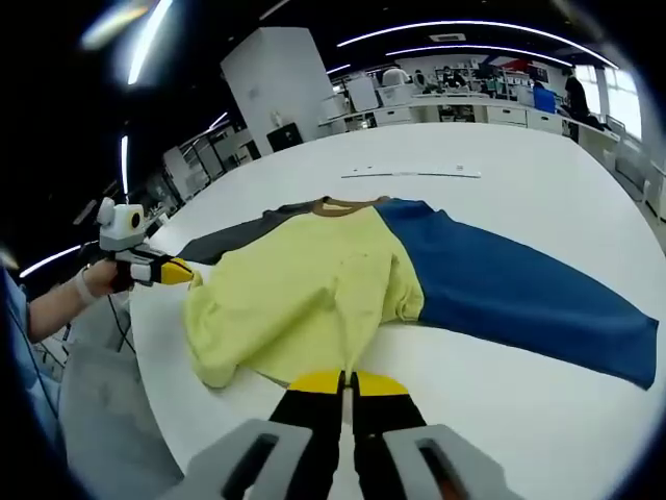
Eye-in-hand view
<question>How far back from the thin white strip near 411,173 is the white pillar near 272,84 along the optical axis? Measure in cm.</question>
<answer>162.6 centimetres</answer>
<question>Tell me the distance from the viewpoint to pixel 380,174. Measure in cm.</question>
<answer>42.0 centimetres</answer>
<question>So is pixel 415,111 further from the camera than 380 centimetres, would you say? Reply YES or NO.</question>
<answer>NO</answer>
<question>Could you check which is nearer to the camera, pixel 528,317 or pixel 296,246?</question>
<answer>pixel 528,317</answer>
<question>Can you tell how far pixel 187,279 is from the camera? Measure in cm.</question>
<answer>23.8 centimetres</answer>
